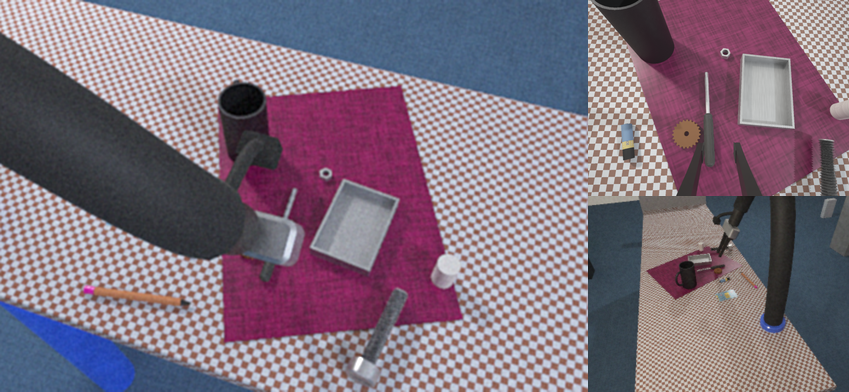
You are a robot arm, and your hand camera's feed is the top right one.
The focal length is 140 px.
How far is the nut at (725, 51) located from the battery at (627, 141)? (Unit: m) -> about 0.214 metres
Distance between the bolt at (827, 168) and the tray at (765, 92) please
(Unit: m) -> about 0.135 metres
Compute the depth of the mug at (640, 26) in camera coordinates. (Unit: m) -> about 0.174 metres
Between the battery at (627, 141) and the tray at (765, 92), what's closest to the camera? -> the battery
Pick the nearer of the nut at (725, 51) and the screwdriver at (708, 128). -> the screwdriver
Kindly provide the distance between the gear at (682, 136) and the screwdriver at (708, 128). (Unit: m) -> about 0.041 metres
